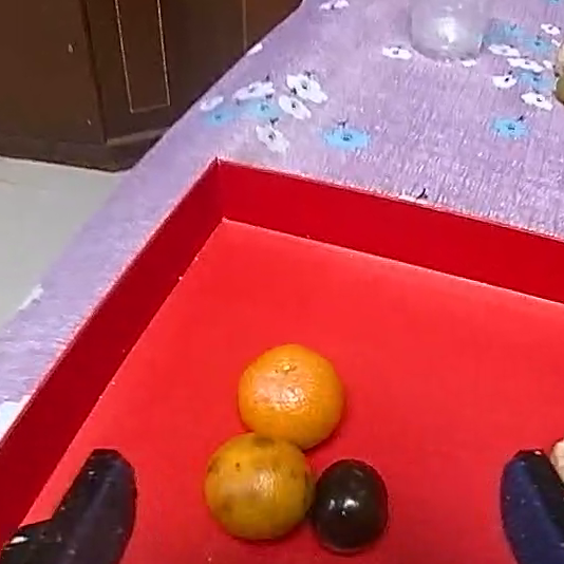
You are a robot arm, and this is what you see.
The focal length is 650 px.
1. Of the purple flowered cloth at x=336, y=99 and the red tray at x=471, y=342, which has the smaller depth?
red tray
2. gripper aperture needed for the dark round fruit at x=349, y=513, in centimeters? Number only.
2.3
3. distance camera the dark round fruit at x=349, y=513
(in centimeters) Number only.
18.3
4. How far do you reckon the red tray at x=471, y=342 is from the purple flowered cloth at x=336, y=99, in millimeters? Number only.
202
